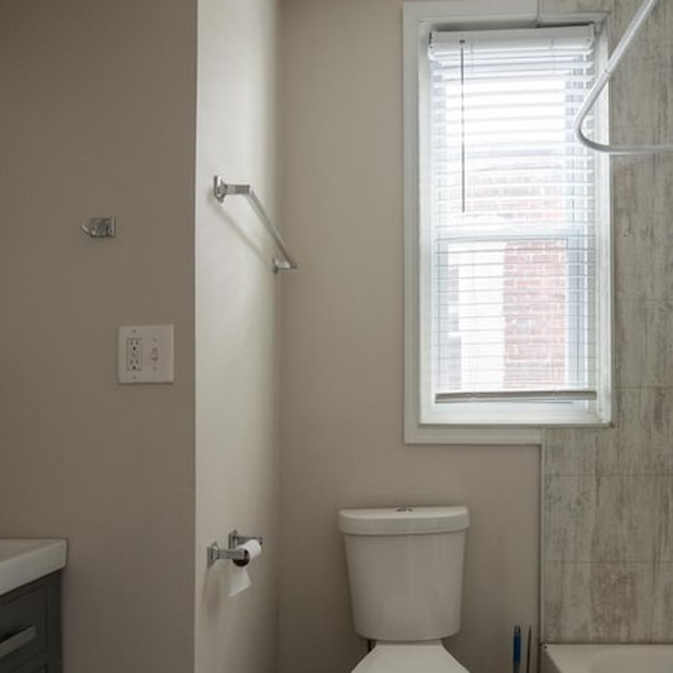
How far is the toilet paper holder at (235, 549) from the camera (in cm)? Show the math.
Opposite edges: (207, 549), (262, 549)
Physical size ≈ 11.8 cm
Size in the image = 262 - 207 = 55 px
Focal length ≈ 710 px
Depth = focal length × physical size / size in the image = 710 × 11.8 / 55 = 152.3 cm
